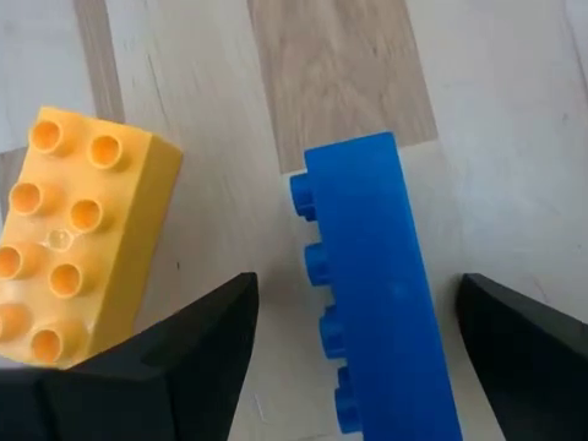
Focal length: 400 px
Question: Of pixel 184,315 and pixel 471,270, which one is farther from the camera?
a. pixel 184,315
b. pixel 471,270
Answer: b. pixel 471,270

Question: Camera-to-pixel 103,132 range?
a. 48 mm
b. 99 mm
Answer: b. 99 mm

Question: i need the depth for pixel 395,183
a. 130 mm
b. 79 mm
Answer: b. 79 mm

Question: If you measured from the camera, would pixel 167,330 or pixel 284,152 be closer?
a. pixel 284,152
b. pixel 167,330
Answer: b. pixel 167,330

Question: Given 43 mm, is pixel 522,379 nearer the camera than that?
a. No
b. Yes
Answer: a. No

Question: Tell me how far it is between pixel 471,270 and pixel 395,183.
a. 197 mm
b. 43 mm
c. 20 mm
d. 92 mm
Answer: b. 43 mm

